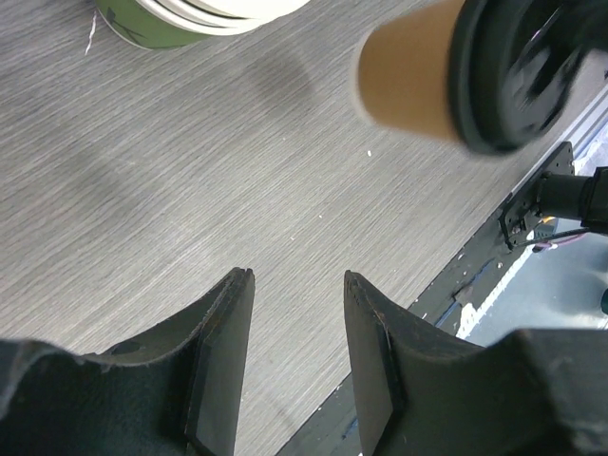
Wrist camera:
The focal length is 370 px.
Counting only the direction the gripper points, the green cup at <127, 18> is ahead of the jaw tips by one hundred fifteen millimetres.
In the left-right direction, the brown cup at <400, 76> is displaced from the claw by fifty-two millimetres to the right.
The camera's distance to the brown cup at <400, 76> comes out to one hundred eighty-eight millimetres.
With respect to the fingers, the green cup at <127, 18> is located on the left.
